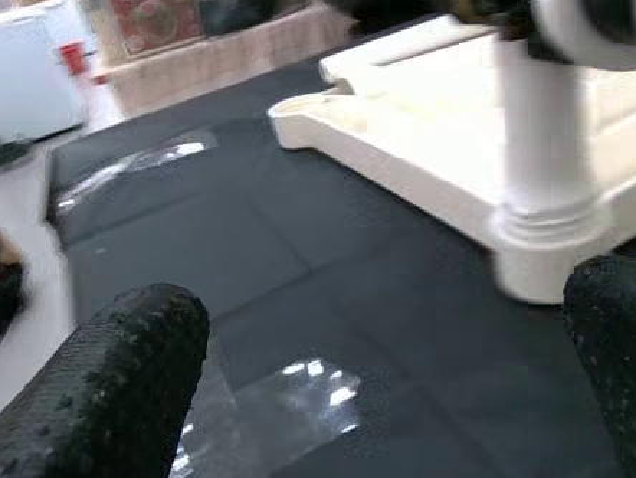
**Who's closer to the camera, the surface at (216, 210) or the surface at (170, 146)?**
the surface at (216, 210)

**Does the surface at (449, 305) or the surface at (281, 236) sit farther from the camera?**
the surface at (281, 236)

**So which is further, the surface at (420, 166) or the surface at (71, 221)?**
the surface at (71, 221)

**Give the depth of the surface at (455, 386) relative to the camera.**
roughly 0.267 m

